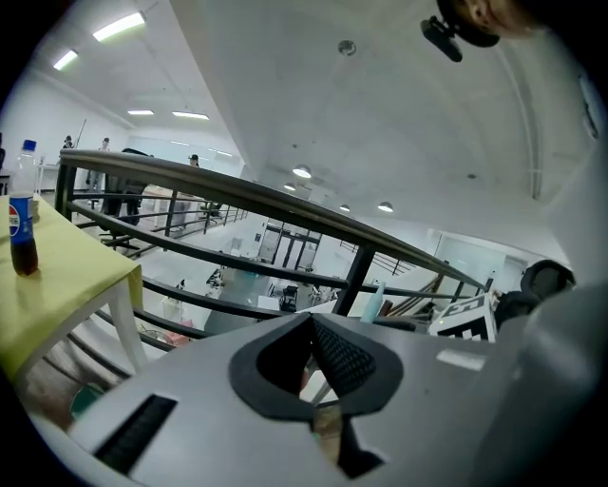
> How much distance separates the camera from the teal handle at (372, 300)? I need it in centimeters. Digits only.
20.4
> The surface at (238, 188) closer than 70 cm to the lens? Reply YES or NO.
YES.
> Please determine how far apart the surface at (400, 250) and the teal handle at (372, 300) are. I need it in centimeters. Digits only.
46.0
